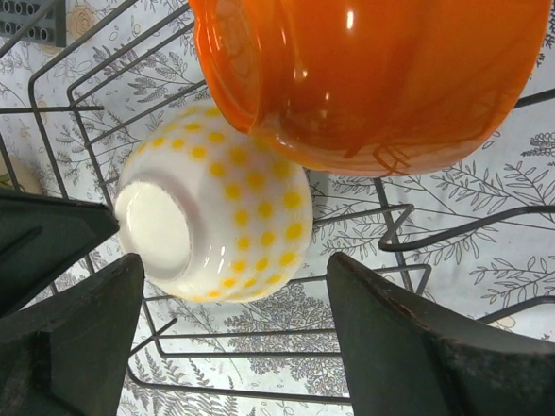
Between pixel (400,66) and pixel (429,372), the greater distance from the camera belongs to pixel (400,66).
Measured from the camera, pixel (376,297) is 10 centimeters away.
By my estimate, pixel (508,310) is 21 centimeters from the camera.
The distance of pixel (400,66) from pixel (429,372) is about 7 centimeters.
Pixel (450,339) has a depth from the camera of 7 centimeters.
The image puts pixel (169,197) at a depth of 18 centimeters.
